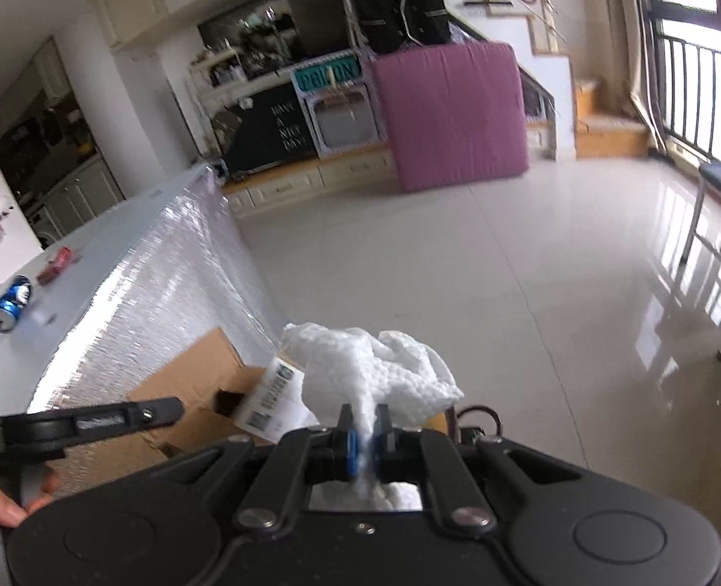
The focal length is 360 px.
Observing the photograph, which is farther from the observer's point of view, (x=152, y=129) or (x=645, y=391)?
(x=152, y=129)

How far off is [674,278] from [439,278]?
3.239ft

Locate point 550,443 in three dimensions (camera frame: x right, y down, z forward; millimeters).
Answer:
(487, 376, 786)

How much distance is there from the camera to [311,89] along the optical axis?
1804mm

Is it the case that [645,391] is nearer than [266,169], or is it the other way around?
[645,391]

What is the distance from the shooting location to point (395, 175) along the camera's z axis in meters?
2.15

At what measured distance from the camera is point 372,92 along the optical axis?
180.3cm

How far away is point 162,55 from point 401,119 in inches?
74.90

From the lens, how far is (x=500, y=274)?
1317 mm

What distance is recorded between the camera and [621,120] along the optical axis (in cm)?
178.6

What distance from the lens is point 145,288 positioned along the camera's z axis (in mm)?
408

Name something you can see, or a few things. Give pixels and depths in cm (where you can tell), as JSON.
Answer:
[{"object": "white table", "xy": [129, 247], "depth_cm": 39.4}, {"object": "red wrapper", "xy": [56, 265], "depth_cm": 46.7}, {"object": "pink block", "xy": [453, 115], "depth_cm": 167.7}, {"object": "crumpled white paper towel", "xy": [369, 370], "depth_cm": 13.6}, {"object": "blue can", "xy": [10, 304]}]

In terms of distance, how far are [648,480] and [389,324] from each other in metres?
0.97

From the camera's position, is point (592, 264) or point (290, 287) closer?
point (592, 264)

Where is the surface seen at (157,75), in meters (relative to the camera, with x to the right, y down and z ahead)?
(-1.457, -1.605, 1.999)

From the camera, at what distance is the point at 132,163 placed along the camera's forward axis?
205.0 centimetres

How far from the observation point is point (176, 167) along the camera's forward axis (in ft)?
7.38

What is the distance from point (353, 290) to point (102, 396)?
3.923 feet
